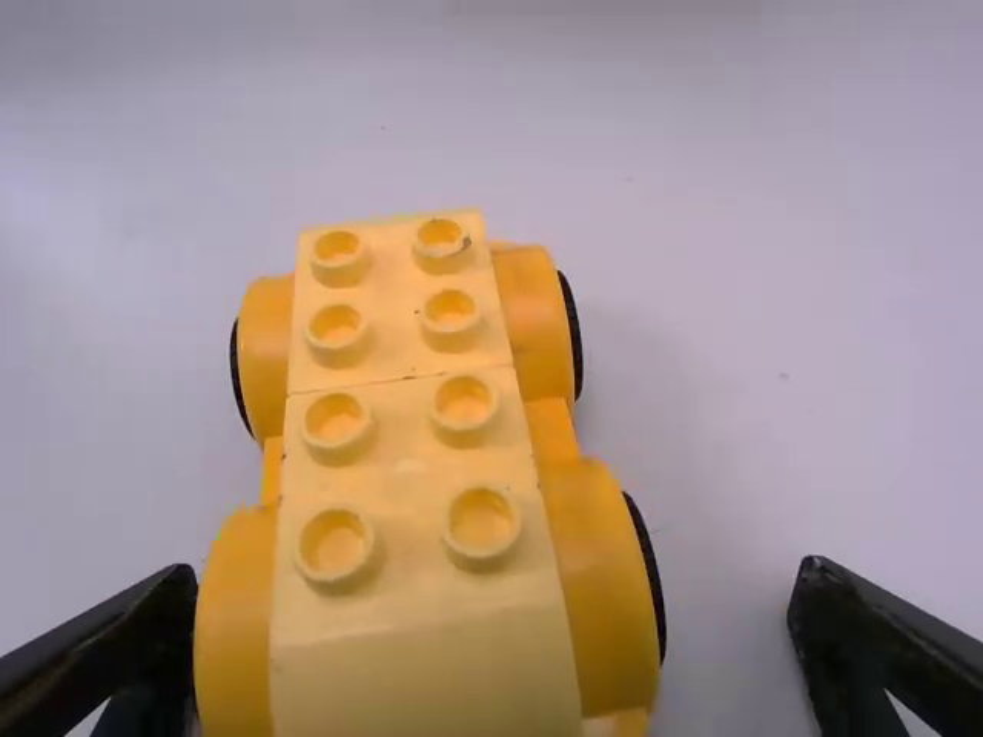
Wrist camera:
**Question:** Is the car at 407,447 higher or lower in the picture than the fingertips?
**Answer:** higher

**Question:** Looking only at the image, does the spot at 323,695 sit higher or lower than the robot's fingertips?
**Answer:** lower

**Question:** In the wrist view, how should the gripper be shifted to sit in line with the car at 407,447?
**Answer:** left 0.4 inches and up 1.3 inches

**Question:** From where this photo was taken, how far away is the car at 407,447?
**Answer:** ~3.0 inches

